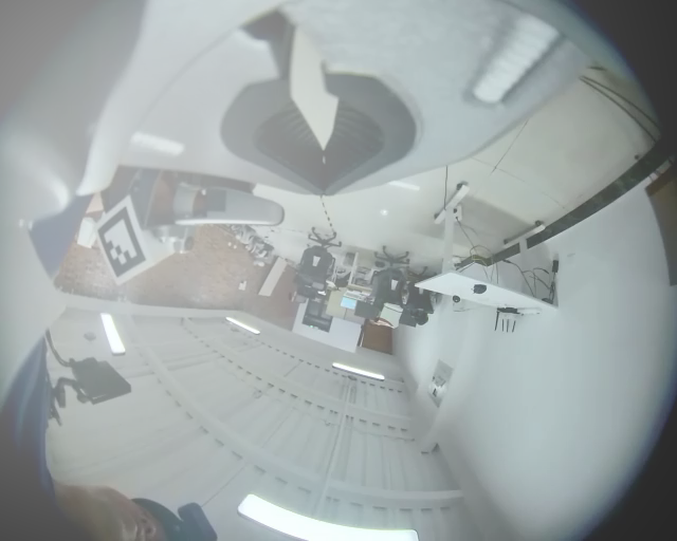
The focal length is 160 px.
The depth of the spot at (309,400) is 2.25 metres.
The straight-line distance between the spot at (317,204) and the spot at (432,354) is 2.92 metres.
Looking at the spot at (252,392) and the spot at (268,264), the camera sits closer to the spot at (252,392).
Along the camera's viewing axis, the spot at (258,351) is 3.62 metres out.
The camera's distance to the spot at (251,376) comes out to 2.44 metres.
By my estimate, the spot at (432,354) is 2.25 metres from the camera.
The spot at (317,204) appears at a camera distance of 1.87 metres.
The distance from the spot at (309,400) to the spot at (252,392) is 0.95 metres.
